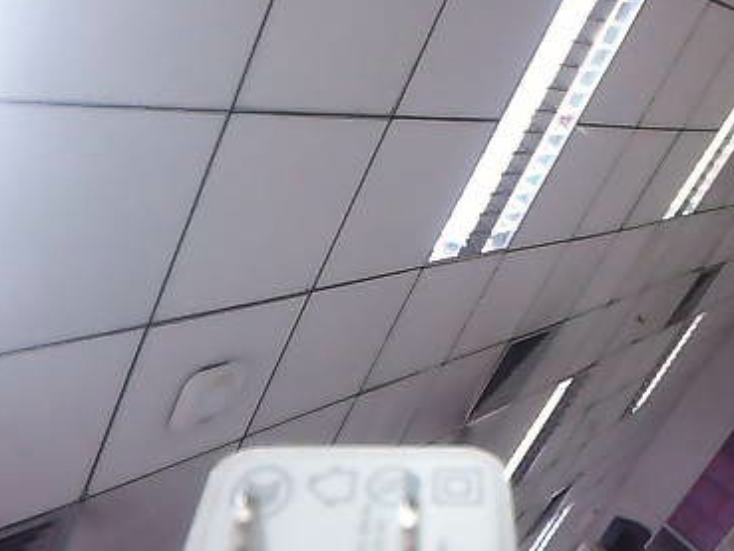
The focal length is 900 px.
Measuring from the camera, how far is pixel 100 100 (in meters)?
1.738

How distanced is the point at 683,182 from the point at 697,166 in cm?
11.0

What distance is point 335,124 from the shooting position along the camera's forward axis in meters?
2.273

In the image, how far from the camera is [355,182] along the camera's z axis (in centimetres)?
249.4

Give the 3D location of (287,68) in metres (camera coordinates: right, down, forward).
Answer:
(-0.176, -0.462, 2.035)

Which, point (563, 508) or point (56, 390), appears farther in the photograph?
point (563, 508)

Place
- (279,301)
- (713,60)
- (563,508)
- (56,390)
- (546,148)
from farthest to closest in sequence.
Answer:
1. (563,508)
2. (713,60)
3. (546,148)
4. (279,301)
5. (56,390)

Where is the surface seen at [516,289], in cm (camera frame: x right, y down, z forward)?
(63.8, 6.0, 382.6)

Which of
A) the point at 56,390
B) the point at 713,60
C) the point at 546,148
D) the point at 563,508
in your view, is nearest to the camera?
the point at 56,390

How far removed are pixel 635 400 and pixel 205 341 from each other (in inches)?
194.28

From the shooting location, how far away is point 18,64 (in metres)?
1.576

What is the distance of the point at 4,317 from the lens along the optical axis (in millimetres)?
1911

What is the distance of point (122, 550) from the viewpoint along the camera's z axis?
9.305 feet

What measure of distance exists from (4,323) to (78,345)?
0.232m

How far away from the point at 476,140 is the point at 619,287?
233.3 centimetres

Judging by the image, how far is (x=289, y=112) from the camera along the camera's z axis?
6.992 feet

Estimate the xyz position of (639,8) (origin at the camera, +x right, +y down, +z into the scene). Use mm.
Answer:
(944, -926, 3065)

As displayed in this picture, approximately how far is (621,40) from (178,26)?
1894mm

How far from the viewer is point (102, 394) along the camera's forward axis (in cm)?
229.7

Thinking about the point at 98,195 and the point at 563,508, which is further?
the point at 563,508

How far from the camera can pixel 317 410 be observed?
3.190m

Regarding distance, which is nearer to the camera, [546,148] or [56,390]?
[56,390]

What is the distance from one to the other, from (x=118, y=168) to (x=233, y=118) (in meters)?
0.280
